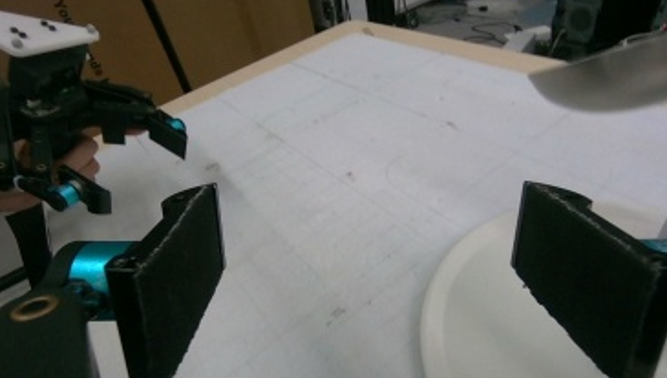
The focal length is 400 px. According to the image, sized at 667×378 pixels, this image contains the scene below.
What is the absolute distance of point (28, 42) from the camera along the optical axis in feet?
0.854

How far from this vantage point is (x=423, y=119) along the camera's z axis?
41.9cm

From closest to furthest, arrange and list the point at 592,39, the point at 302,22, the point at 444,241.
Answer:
the point at 444,241 → the point at 592,39 → the point at 302,22

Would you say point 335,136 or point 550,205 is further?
point 335,136

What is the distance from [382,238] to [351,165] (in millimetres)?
102

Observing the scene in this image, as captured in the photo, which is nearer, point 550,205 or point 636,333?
point 636,333

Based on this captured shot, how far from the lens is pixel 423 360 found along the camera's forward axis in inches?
8.42

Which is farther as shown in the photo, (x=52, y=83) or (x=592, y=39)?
(x=592, y=39)

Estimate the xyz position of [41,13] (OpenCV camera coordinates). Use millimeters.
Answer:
(-1159, -695, 1547)

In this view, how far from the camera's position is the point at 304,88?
536mm

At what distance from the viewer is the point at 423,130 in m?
0.403

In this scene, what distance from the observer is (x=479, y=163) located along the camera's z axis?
346 millimetres

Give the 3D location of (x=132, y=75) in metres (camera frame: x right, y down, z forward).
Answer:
(-0.934, -0.526, 1.825)

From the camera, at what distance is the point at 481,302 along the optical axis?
0.233 m

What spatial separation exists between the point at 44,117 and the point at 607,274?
1.137ft

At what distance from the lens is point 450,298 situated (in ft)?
0.783

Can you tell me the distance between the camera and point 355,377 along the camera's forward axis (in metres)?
0.225

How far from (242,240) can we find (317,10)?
2253 mm

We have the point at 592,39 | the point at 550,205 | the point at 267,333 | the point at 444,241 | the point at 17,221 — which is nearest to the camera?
the point at 550,205

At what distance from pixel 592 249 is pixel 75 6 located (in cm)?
203.0

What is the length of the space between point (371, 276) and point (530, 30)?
2122 millimetres

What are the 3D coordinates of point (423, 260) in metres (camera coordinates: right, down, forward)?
(0.063, 0.050, 0.279)

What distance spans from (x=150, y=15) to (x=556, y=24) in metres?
1.725
